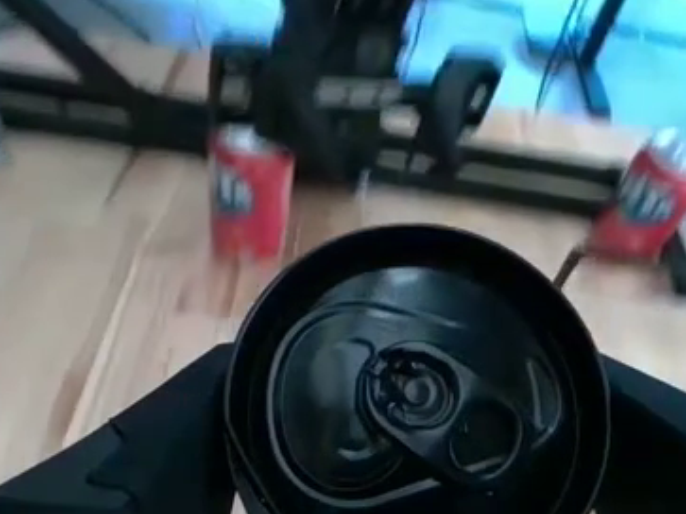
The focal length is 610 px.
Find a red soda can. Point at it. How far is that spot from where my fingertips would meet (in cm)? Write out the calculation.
Where the fingertips would meet: pixel (420, 368), depth ≈ 10.9 cm
Red soda can: pixel (250, 161), depth ≈ 43.6 cm
Forward = object depth − fingertip depth = 43.6 − 10.9 = 32.7 cm
Right of the fingertips ≈ -9.0 cm
Down from the fingertips ≈ -9.2 cm
Distance = √(forward² + right² + down²) = √(32.7² + (-9.0)² + (-9.2)²) = 35.1 cm
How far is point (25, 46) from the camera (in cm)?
65.6
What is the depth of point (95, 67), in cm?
53.4
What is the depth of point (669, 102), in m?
2.530
